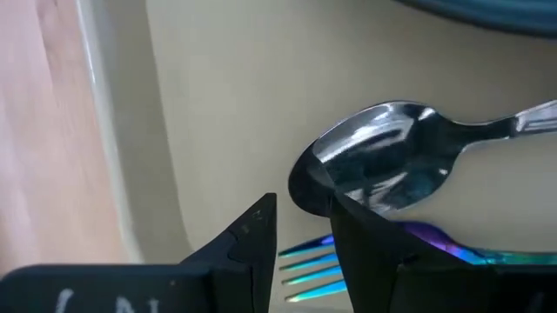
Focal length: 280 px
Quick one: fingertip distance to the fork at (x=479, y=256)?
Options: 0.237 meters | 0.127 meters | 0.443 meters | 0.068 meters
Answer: 0.068 meters
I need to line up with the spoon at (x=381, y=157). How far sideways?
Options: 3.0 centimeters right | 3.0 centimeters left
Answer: 3.0 centimeters right
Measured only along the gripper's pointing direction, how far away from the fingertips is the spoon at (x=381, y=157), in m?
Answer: 0.009 meters
